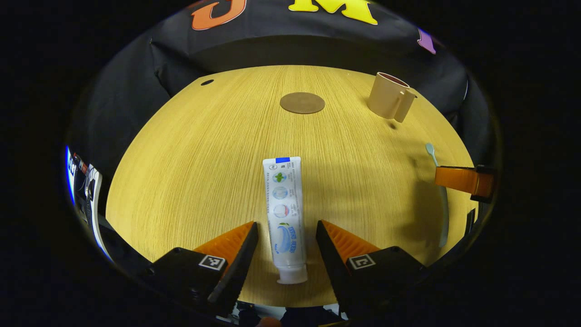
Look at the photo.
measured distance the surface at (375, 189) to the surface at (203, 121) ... 34.6 cm
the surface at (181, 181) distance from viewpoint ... 18.4 cm
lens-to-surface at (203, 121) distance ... 26.0 cm
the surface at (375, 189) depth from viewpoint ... 17.1 cm
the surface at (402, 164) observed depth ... 19.0 cm
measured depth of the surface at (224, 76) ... 40.7 cm
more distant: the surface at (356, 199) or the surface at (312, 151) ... The surface at (312, 151)
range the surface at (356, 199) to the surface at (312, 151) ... 9.9 cm
